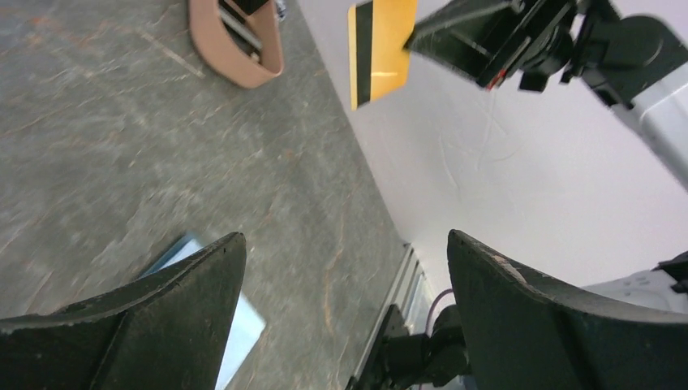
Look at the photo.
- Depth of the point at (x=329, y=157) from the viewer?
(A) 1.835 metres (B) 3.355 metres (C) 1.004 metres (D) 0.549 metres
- (D) 0.549 metres
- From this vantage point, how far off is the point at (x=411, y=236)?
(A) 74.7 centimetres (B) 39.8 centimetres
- (A) 74.7 centimetres
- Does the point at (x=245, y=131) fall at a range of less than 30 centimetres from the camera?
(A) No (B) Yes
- (A) No
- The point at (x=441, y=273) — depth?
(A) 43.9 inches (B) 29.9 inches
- (B) 29.9 inches
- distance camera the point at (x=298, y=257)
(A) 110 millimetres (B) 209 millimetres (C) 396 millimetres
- (C) 396 millimetres
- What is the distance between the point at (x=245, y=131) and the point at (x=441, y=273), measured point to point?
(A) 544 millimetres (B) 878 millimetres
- (A) 544 millimetres
